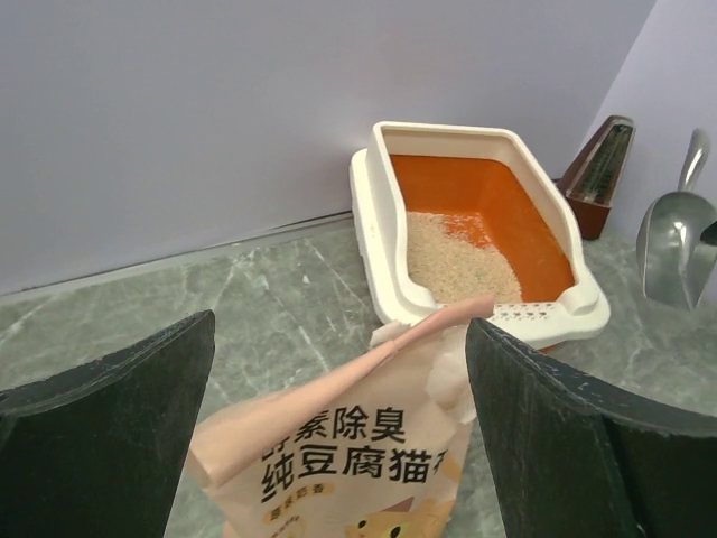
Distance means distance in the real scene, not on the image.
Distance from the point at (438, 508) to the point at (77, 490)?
335 mm
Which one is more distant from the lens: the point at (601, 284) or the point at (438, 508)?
the point at (601, 284)
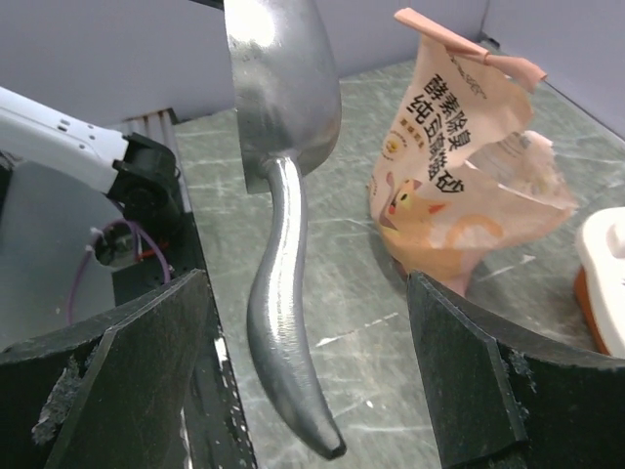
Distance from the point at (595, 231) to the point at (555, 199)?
106 mm
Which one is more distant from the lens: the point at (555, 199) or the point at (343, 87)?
the point at (343, 87)
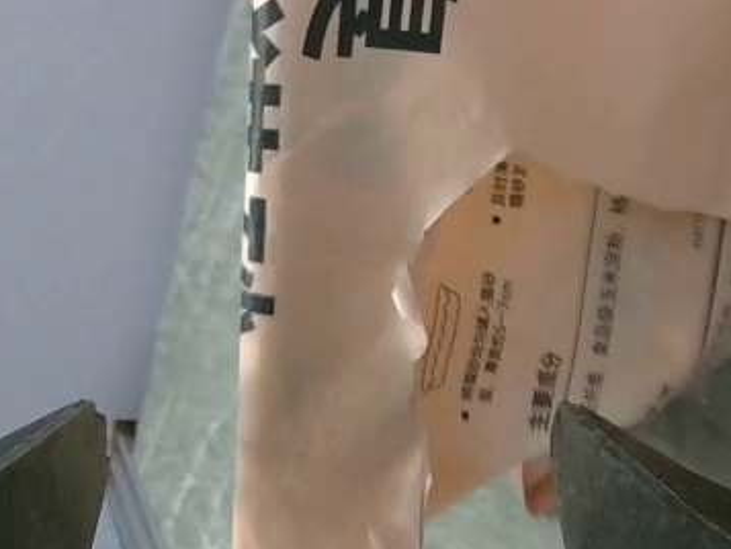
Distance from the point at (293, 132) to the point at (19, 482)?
68 mm
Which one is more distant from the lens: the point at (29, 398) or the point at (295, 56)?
the point at (29, 398)
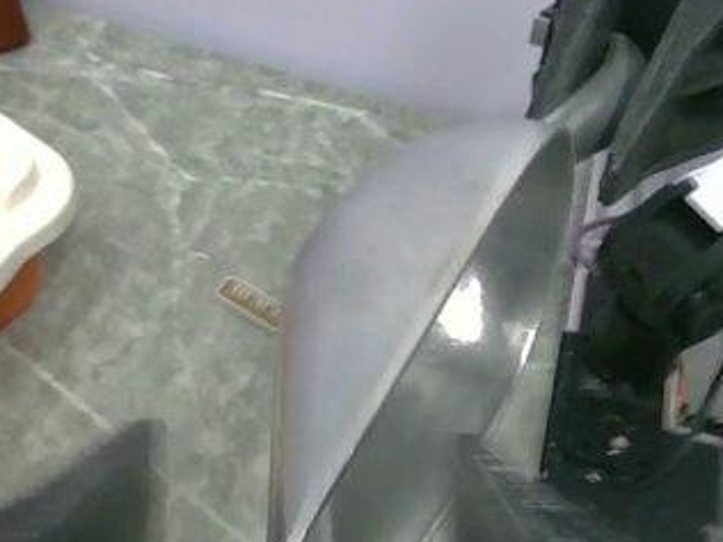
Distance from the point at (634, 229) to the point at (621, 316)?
74 mm
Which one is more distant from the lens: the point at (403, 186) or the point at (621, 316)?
the point at (621, 316)
